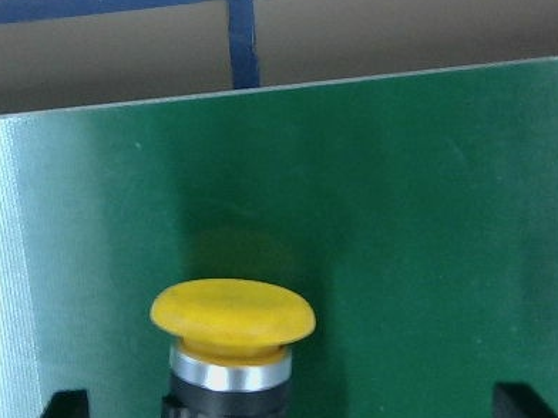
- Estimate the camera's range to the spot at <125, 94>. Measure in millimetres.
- ~242 mm
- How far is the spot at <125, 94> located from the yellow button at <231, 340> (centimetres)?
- ~12.0 cm
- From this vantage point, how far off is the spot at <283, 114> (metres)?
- ~0.175 m
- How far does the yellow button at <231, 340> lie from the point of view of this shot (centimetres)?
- ~15.9 cm
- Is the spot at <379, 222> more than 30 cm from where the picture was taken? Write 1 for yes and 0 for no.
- 0
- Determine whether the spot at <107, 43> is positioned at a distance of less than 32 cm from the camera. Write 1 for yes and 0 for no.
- 1
